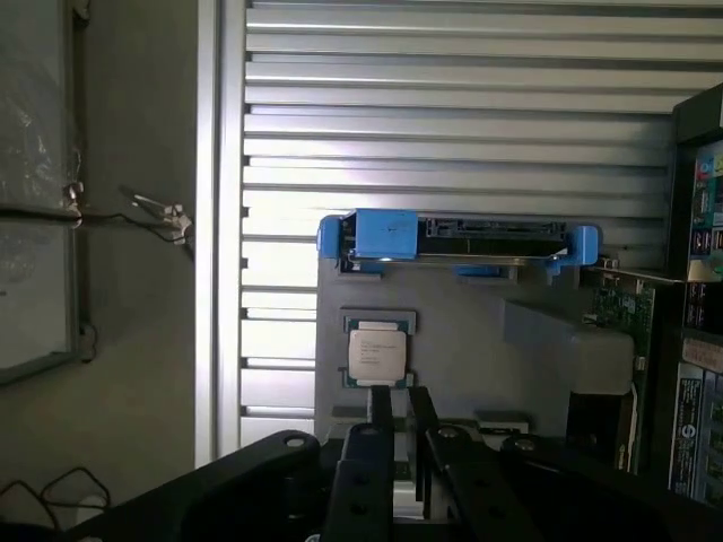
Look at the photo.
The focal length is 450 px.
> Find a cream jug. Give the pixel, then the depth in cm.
Not visible.
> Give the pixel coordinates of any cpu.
(376, 351)
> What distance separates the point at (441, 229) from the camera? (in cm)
Approx. 19 cm.
